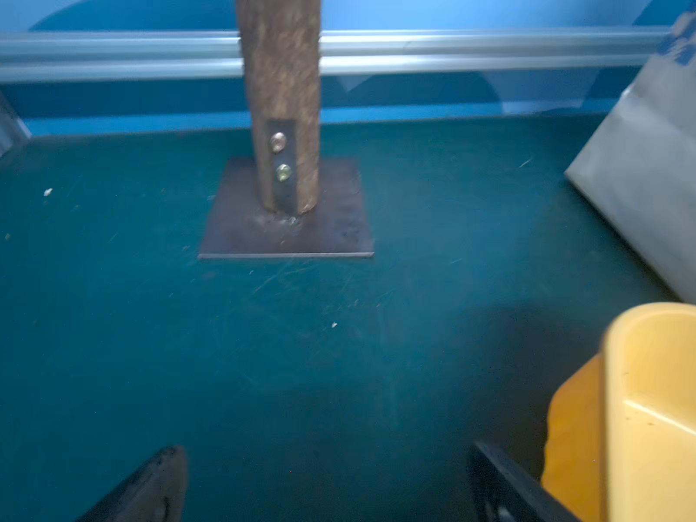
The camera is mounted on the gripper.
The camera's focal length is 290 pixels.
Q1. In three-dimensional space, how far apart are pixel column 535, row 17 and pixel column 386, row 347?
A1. Approx. 436 mm.

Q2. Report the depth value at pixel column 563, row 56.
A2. Approx. 379 mm.

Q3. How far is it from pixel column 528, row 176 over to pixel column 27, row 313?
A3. Approx. 447 mm.

